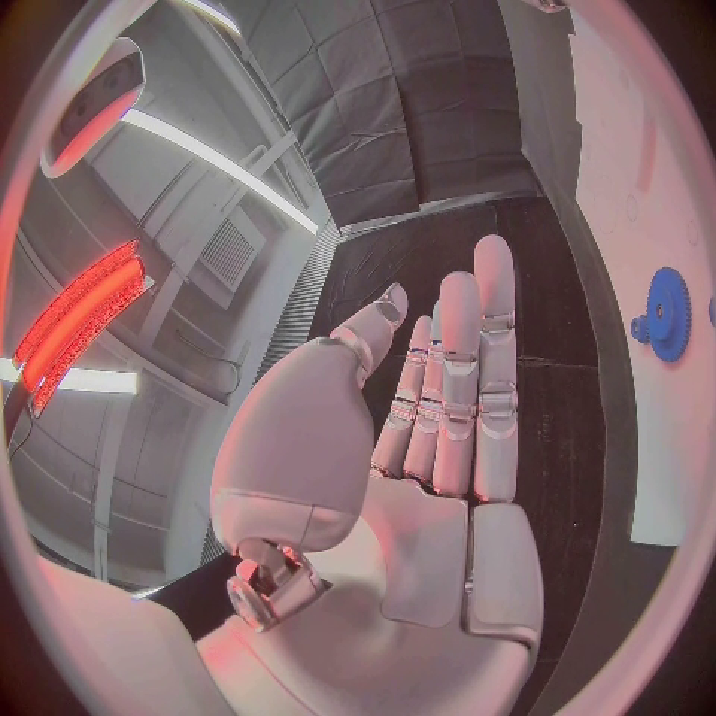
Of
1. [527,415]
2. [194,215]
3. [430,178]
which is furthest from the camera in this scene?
[194,215]

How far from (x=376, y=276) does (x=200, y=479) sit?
5.641ft

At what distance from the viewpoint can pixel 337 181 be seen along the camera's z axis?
3.803 ft

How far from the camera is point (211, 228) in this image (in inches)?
51.23

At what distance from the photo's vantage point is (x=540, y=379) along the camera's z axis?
534mm

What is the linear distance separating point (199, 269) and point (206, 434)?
1.081 metres

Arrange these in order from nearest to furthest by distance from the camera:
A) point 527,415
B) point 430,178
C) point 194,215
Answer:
point 527,415
point 430,178
point 194,215

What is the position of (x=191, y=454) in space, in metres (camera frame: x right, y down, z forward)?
(-1.300, 0.579, 1.158)

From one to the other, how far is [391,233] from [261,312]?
1.200 metres

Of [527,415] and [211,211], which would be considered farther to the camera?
[211,211]

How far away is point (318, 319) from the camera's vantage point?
44.63 inches

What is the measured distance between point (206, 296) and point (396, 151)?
5.415 feet

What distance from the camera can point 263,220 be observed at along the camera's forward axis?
171.7cm

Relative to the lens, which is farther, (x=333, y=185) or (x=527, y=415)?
(x=333, y=185)

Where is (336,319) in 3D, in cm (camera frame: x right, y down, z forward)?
(-13.4, -16.7, 104.9)

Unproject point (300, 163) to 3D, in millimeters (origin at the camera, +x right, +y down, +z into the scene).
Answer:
(-844, -2168, 2222)

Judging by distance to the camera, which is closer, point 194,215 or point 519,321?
point 519,321

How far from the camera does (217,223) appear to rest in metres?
1.332

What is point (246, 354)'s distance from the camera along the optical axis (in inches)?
58.65

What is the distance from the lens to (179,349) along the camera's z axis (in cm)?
121.1

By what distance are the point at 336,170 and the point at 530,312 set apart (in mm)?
1279

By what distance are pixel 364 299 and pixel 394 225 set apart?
495 mm

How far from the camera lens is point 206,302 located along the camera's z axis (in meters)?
1.376
